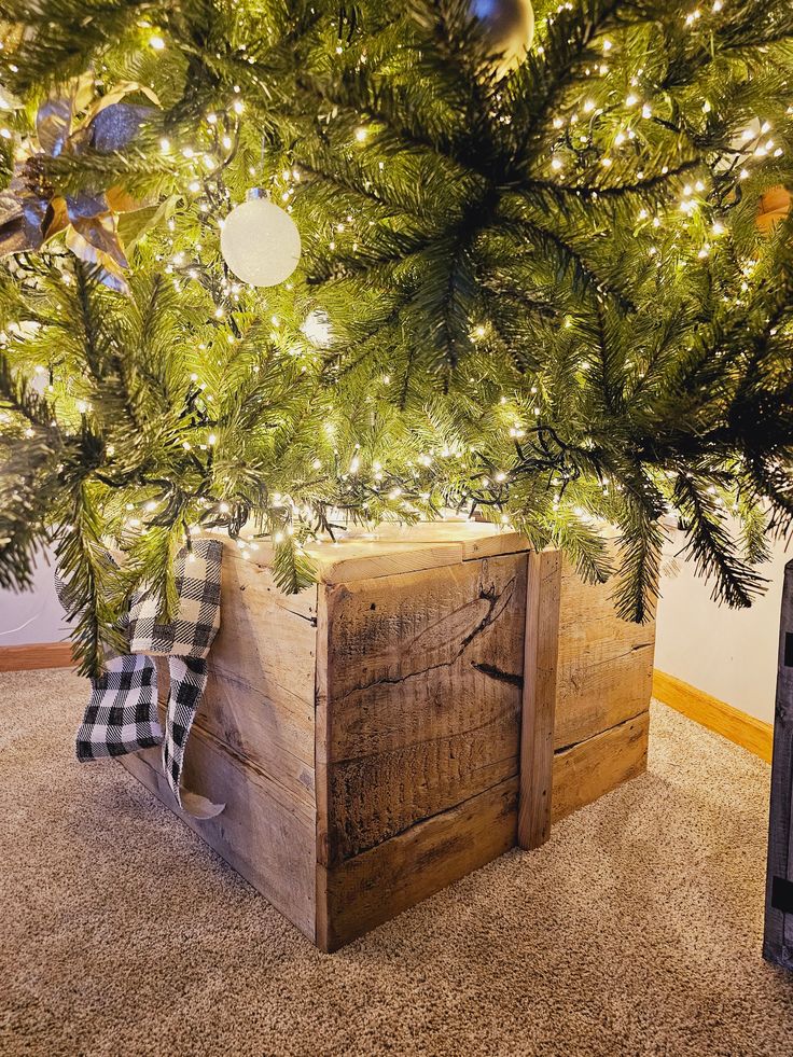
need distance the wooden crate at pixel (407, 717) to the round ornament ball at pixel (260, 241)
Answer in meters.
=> Measured point to point, the wooden crate at pixel (407, 717) and the round ornament ball at pixel (260, 241) are 0.658 m apart.
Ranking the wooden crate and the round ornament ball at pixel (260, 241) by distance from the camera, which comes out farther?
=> As for the wooden crate and the round ornament ball at pixel (260, 241), the farther away is the wooden crate.
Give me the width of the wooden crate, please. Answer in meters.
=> Measured across, the wooden crate comes to 0.511 m.
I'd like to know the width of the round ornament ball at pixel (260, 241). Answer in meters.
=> The round ornament ball at pixel (260, 241) is roughly 0.083 m across.
